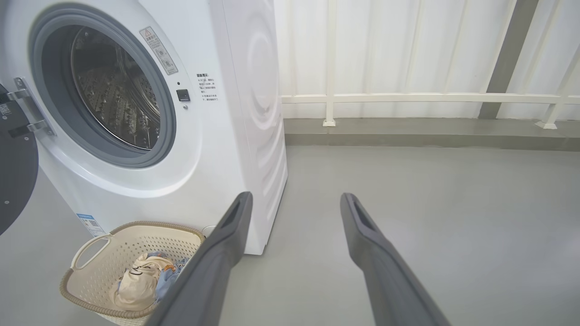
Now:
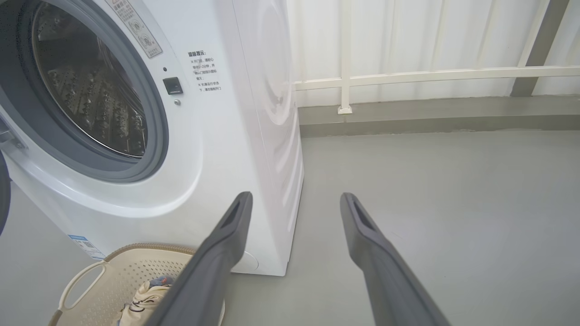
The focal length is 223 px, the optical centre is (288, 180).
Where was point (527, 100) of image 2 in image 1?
[493, 122]
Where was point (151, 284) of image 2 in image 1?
[149, 255]
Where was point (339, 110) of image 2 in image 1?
[323, 123]
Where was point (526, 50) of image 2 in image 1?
[487, 79]
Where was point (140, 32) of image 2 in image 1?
[163, 57]
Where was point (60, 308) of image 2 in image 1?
[72, 267]
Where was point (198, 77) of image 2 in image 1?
[202, 90]
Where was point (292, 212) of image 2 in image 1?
[272, 205]
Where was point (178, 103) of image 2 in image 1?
[186, 108]
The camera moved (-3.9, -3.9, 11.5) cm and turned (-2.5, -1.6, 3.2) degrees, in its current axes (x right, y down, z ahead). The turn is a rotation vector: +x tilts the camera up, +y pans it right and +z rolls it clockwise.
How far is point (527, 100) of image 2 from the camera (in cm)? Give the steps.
In image 1: (493, 122)
Lens distortion: too large to triangulate
Depth by eye ≈ 103.3 cm
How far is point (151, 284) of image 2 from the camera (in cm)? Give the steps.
In image 1: (149, 255)
Lens distortion: small
Corrected for the turn = (149, 255) rotated by (2.5, 1.6, -3.2) degrees = (163, 250)
Parallax in y = 250 − 284 = -34 px
Pixels from centre = 250 − 180 = 70 px
Depth = (focal length × move down − pixels from centre × move ahead) / parallax = (223 × (-3.9) − 70 × 11.5) / (-34) = (-869.7 − 805) / (-34) = -1674.7 / (-34) = 49.3 cm
